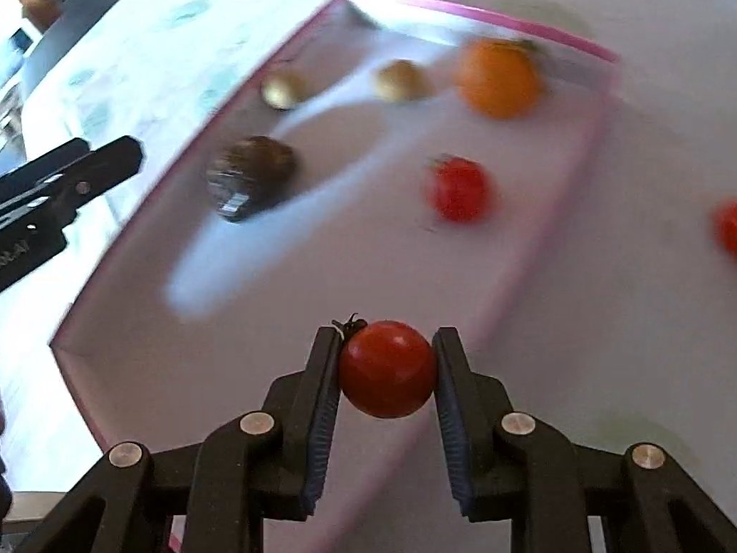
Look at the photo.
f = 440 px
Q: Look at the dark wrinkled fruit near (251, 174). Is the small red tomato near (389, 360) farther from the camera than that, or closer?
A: closer
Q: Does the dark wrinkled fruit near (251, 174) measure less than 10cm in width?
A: yes
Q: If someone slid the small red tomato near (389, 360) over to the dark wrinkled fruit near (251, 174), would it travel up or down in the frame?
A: up
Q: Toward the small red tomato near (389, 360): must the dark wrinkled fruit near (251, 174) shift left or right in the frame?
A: right
